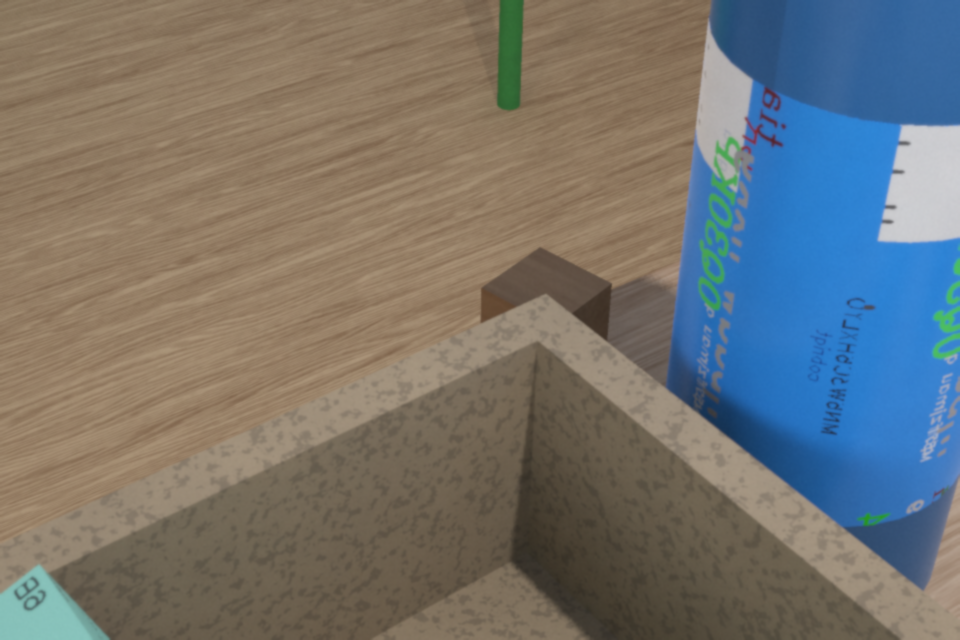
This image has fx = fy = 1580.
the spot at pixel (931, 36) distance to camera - 0.292 m.
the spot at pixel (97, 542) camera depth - 0.318 m.
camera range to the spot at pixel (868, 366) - 0.342 m.
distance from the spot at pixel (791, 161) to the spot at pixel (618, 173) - 1.475 m.
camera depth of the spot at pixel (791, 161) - 0.319 m.
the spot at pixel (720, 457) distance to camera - 0.340 m.
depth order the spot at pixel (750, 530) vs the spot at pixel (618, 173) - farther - The spot at pixel (618, 173).
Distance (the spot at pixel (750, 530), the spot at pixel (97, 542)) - 0.134 m.
